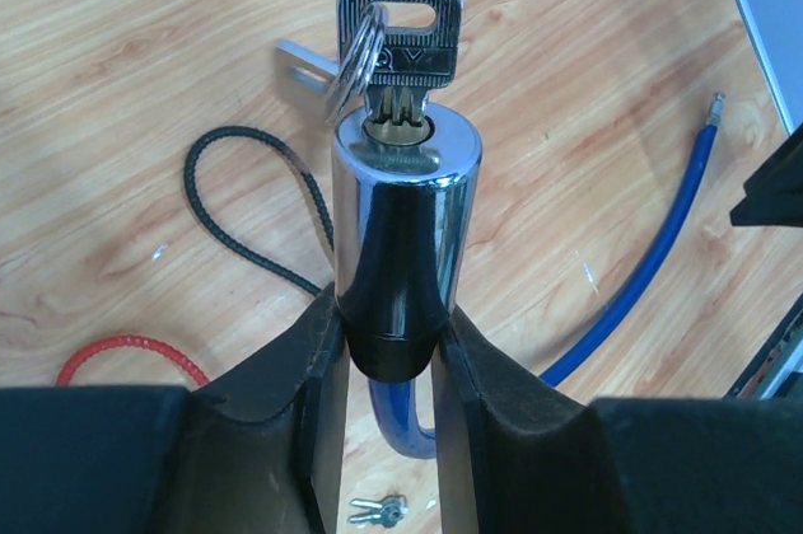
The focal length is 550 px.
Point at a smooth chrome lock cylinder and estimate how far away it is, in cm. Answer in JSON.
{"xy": [406, 181], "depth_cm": 8.3}
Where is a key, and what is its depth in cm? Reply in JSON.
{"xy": [418, 56], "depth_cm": 8.2}
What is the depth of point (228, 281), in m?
0.28
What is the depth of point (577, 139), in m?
0.40
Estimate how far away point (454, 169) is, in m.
0.09
